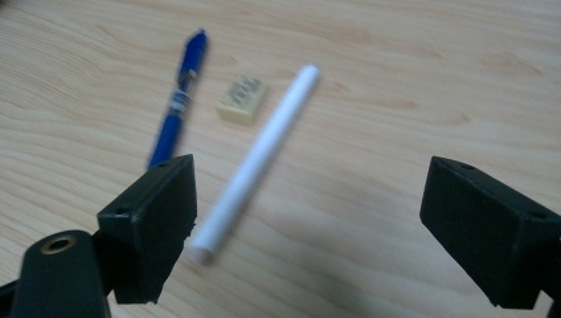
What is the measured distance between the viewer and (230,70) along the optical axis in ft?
0.710

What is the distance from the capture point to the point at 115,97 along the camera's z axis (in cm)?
20.5

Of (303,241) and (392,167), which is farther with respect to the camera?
(392,167)

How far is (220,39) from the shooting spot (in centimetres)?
23.9

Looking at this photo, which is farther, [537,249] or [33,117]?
[33,117]

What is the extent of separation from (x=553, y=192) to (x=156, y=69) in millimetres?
266

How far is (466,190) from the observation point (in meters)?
0.078

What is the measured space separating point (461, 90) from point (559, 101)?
6.1cm

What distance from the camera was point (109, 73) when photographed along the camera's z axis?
21.9 cm

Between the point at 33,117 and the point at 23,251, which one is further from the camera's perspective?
the point at 33,117

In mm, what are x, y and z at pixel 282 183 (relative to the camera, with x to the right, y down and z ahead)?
(1, 14, 163)

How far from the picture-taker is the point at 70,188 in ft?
0.541

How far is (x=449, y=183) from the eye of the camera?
8.4 centimetres

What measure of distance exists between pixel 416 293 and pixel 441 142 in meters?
0.092

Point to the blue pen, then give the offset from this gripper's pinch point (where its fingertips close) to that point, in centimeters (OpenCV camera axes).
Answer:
(176,110), offset (-7.5, -3.7, 7.0)

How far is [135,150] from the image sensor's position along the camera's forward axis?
0.179 metres

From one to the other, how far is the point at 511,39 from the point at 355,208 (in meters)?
0.201

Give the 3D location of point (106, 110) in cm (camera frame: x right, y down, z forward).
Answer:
(-12.0, -3.3, 19.8)

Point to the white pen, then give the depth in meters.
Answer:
(256,162), 0.159 meters
